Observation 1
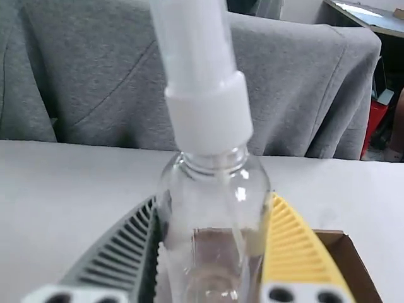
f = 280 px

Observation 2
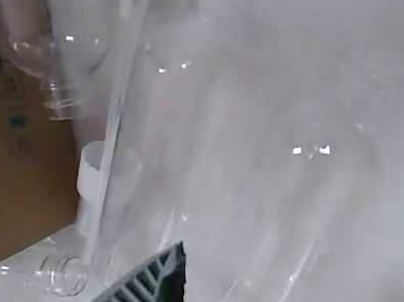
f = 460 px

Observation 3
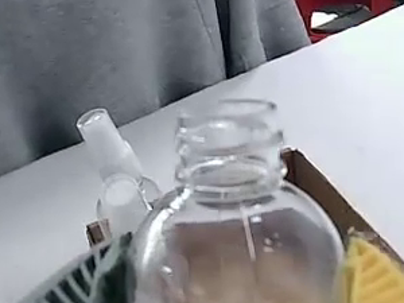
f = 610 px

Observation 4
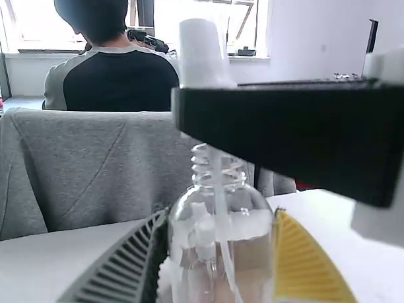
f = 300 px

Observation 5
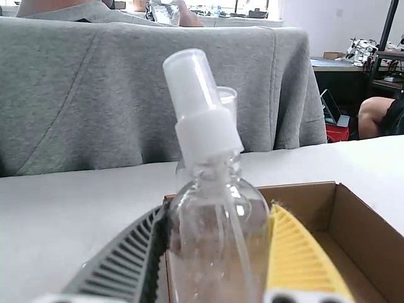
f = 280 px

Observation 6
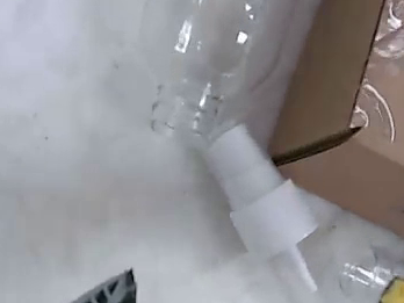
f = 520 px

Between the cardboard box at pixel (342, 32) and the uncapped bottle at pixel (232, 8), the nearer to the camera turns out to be the cardboard box.
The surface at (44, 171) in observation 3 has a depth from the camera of 53.0 cm.
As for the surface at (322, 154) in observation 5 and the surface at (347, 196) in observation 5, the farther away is the surface at (322, 154) in observation 5.
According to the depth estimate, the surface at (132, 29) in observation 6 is 17.9 cm from the camera.
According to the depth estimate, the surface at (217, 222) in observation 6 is 17.8 cm from the camera.
